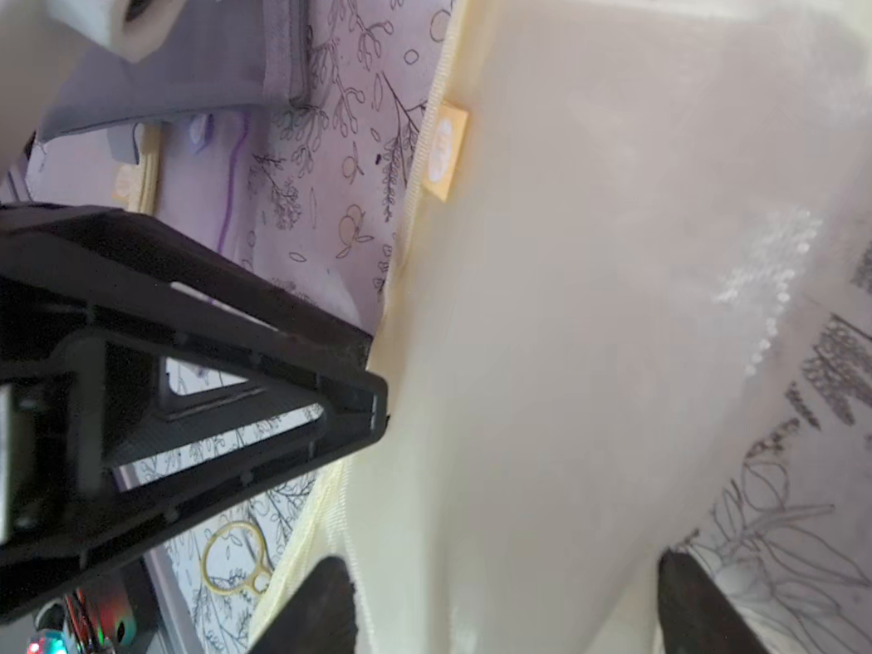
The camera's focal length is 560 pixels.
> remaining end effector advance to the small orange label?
roughly 9.8 cm
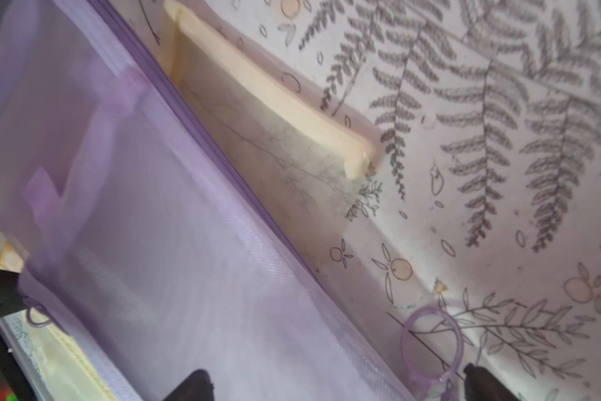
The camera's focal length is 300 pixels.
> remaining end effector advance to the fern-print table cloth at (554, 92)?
roughly 3.3 cm
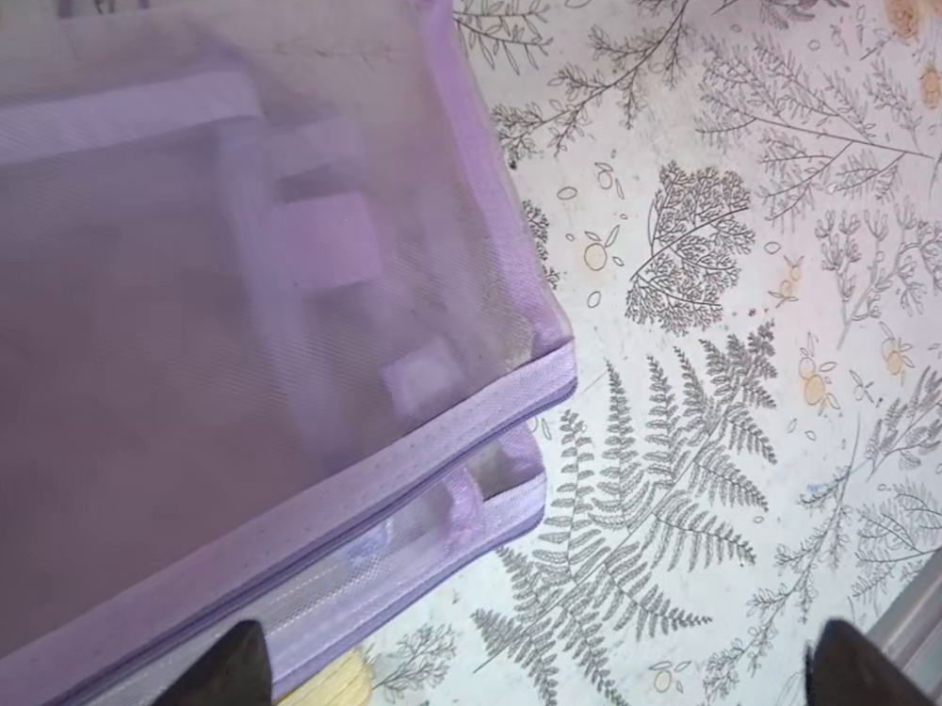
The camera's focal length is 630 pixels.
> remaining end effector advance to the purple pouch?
roughly 6.7 cm
